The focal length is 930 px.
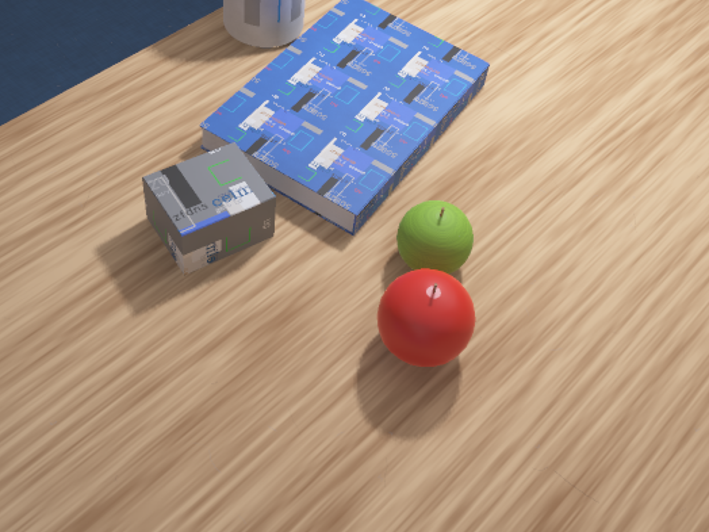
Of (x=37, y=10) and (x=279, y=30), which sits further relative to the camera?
(x=37, y=10)

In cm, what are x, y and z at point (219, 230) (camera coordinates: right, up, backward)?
(-10.9, 2.9, -75.9)

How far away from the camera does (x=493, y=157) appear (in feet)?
2.934

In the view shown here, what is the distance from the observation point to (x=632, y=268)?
831 millimetres

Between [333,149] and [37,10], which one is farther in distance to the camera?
[37,10]

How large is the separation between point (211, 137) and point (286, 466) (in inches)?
12.42

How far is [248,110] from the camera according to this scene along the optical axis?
0.857 m

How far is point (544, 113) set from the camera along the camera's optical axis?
0.939 metres

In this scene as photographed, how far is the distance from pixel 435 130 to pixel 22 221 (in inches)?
14.78

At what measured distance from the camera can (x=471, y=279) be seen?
806 mm

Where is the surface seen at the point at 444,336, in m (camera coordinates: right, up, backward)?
(0.068, -0.053, -0.700)

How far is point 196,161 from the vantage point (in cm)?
78.2

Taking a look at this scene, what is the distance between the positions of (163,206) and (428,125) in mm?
265

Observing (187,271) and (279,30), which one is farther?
(279,30)

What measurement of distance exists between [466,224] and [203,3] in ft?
4.405

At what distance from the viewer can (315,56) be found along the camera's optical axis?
2.986 ft

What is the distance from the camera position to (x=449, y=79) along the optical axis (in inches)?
35.85
